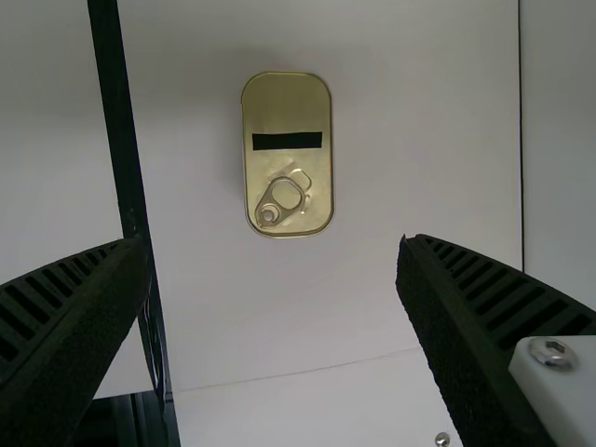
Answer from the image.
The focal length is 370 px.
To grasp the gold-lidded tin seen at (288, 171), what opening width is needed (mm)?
56 mm
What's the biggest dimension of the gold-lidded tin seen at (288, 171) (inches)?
3.9 in
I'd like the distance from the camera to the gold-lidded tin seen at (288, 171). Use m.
0.228 m
